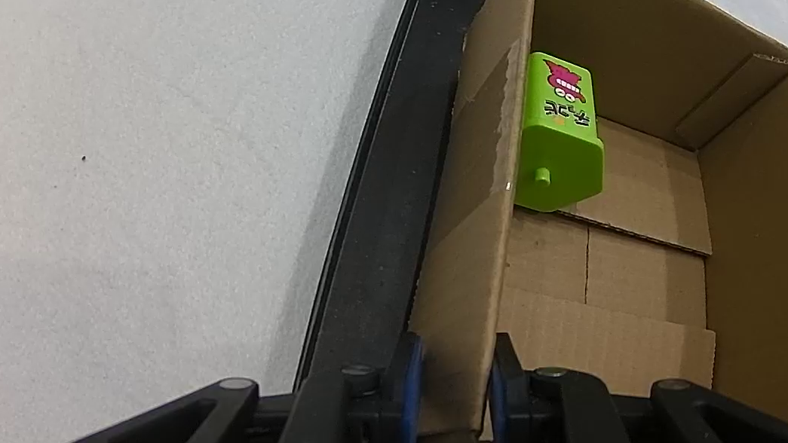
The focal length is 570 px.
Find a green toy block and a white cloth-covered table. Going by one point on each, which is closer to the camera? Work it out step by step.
Green toy block: at (560, 130), depth ≈ 20.0 cm
White cloth-covered table: at (123, 49), depth ≈ 22.4 cm
Comparison: 20.0 < 22.4
Closer to the camera: green toy block
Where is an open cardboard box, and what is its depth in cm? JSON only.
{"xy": [775, 222], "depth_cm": 22.0}
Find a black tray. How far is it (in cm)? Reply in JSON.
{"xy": [370, 190], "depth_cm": 23.1}
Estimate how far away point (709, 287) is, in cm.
25.2
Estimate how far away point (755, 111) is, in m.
0.246
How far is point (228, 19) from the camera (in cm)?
25.0
